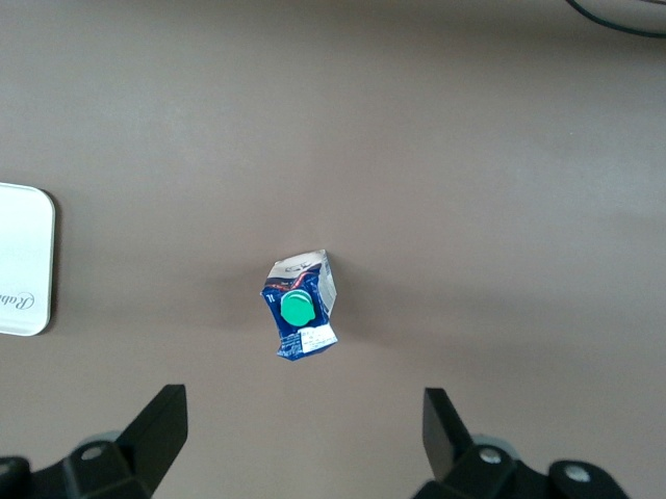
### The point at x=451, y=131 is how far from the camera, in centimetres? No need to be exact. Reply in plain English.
Its depth is about 55 cm.

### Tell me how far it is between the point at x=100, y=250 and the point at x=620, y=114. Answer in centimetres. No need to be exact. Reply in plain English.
That's roughly 76 cm.

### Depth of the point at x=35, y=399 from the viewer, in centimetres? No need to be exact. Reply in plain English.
Its depth is about 61 cm.

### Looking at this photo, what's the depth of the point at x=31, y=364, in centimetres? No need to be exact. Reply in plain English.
Roughly 61 cm.

